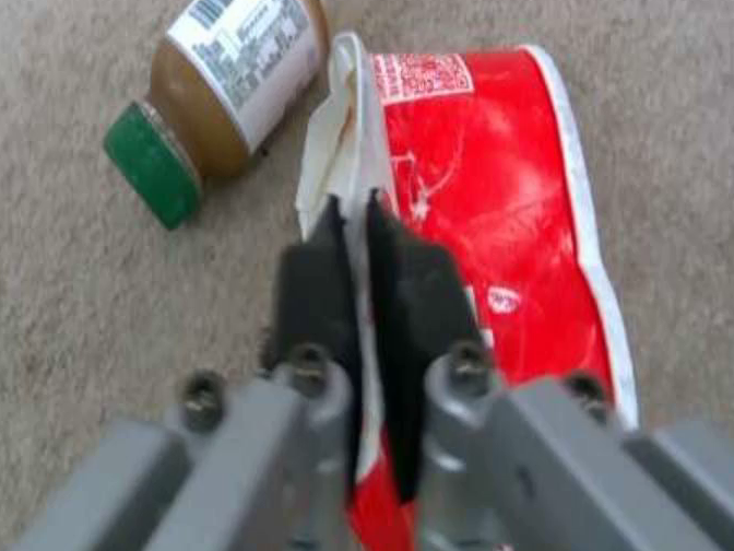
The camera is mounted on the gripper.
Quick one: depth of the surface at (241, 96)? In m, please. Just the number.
0.199
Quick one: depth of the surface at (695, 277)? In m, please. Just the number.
0.187
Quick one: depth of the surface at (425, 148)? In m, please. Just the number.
0.174
